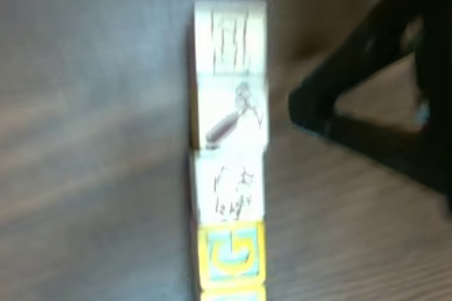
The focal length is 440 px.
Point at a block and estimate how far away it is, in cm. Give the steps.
Pixel: (230, 240)
Edges: (198, 257), (265, 253)
Apparent span = sqrt((265 - 198)^2 + (257 - 253)^2) = 67 px
Real span ≈ 2.9 cm
Depth = focal length * real span / apparent span = 440 * 2.9 / 67 = 19.0 cm
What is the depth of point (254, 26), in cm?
18.0
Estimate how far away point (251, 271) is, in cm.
19.3
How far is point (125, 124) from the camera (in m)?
0.205
